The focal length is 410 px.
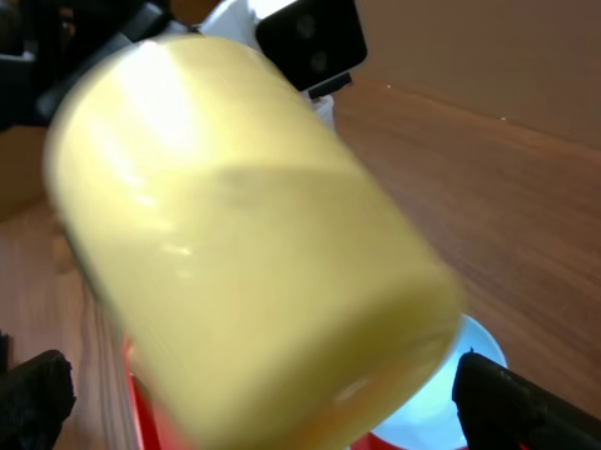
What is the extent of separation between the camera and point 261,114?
0.081 m

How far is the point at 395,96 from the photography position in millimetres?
699

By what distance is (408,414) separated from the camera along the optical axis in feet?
1.086

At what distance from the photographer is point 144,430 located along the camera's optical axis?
37.5 centimetres

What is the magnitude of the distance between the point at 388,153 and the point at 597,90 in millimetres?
237

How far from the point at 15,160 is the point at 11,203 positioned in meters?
0.098

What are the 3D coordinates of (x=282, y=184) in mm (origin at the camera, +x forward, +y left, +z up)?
(72, 3, 7)

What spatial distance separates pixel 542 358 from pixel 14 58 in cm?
41.4

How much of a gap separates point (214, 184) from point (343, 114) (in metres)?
0.671

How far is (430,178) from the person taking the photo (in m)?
0.533

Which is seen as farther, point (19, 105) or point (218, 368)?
point (19, 105)

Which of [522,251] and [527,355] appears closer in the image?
[527,355]

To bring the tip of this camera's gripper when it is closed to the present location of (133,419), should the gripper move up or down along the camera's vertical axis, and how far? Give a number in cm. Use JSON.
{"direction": "down", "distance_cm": 16.6}

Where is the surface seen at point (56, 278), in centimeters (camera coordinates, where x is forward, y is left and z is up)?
(60.8, 38.6, -8.5)

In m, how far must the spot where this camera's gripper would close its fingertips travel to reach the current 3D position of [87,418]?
0.429

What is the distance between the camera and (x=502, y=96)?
1.802ft

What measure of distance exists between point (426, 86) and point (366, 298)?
26.01 inches

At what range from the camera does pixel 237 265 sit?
6.5 cm

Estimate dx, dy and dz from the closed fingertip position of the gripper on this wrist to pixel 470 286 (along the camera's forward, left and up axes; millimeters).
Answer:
(314, -172, -25)

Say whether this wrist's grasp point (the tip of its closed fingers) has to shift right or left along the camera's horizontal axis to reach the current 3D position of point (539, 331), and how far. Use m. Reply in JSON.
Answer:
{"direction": "right", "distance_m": 0.209}

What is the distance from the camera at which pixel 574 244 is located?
1.349 feet

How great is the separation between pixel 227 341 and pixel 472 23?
57.9 centimetres

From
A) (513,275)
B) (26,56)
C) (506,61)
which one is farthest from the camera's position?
(506,61)

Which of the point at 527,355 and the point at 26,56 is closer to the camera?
the point at 26,56

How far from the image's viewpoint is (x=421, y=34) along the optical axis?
600mm

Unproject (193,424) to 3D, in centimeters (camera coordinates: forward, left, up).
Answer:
(6.0, 1.6, -3.0)

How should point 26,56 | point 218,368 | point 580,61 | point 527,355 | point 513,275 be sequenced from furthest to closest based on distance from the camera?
1. point 580,61
2. point 513,275
3. point 527,355
4. point 26,56
5. point 218,368
